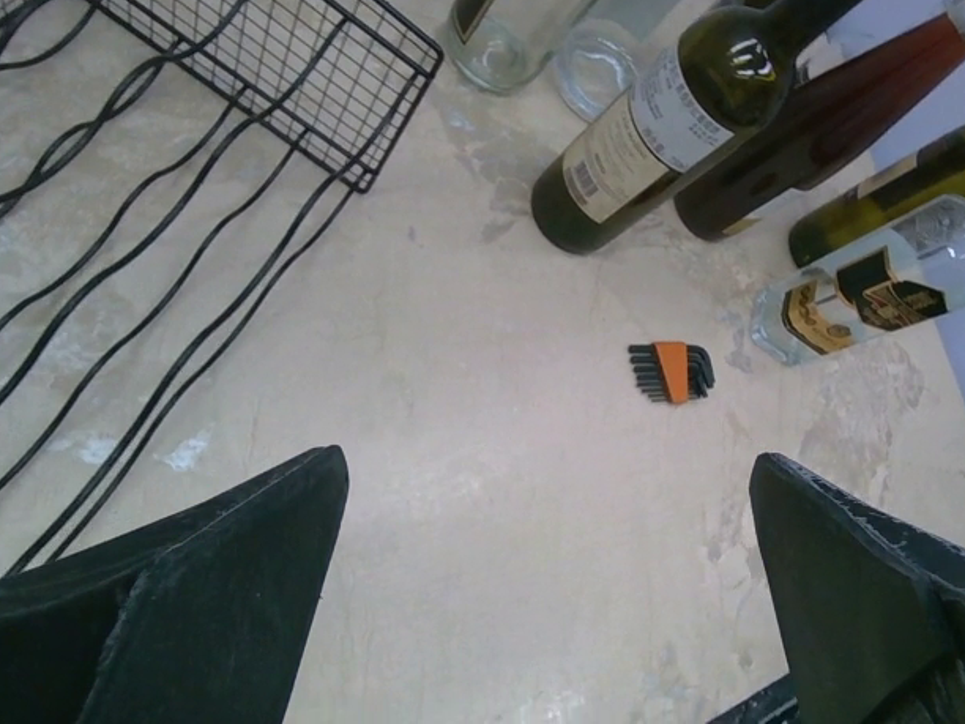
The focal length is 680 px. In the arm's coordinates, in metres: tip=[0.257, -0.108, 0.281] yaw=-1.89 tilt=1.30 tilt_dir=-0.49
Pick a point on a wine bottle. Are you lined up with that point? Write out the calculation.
Wine bottle: pixel (704, 97)
Spot straight below the gripper: (294, 567)
Error right in the image ≈ 0.140 m
Error up in the image ≈ 0.242 m
Image right, in the arm's axes = (cos(yaw), sin(yaw)) = (cos(-1.89), sin(-1.89)) = (-0.314, -0.949)
Image up, in the arm's axes = (-sin(yaw), cos(yaw)) = (0.949, -0.314)
Move = error right × image right + error up × image up = 0.140 × (-0.314, -0.949) + 0.242 × (0.949, -0.314) = (0.186, -0.209) m
Goal = tip + move = (0.257, -0.108) + (0.186, -0.209) = (0.443, -0.317) m
Distance to move = √(0.186² + (-0.209)²) = 0.280 m
Lined up (within 0.02 m)? 0.280 ≥ 0.02, so no
